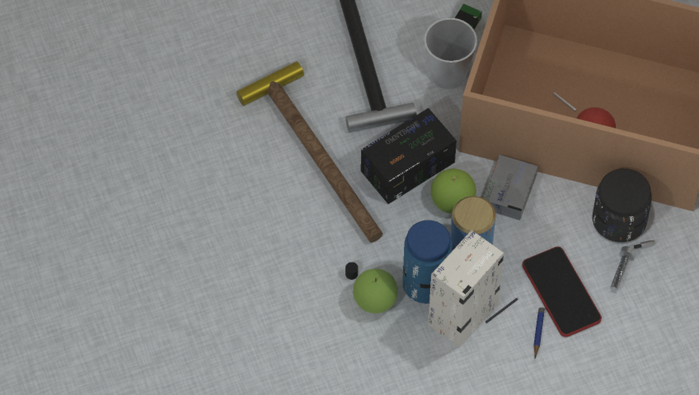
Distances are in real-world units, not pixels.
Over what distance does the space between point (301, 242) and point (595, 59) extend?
578mm

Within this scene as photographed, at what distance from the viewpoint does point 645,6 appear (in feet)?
13.373

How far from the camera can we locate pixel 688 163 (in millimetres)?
3949

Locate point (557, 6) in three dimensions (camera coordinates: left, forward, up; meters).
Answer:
(-0.331, 4.144, 0.305)

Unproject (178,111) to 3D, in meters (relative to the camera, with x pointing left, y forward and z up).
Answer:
(0.273, 4.154, 0.137)

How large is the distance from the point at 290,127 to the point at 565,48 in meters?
0.466

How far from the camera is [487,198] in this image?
4041mm

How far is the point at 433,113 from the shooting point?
4071 millimetres

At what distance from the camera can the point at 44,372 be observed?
3926 millimetres

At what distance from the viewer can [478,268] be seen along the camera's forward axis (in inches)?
150.61

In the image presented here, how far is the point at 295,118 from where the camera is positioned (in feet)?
13.509

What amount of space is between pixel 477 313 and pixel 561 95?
44.4 cm

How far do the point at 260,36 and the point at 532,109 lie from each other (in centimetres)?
51.5

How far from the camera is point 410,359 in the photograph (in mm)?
3938
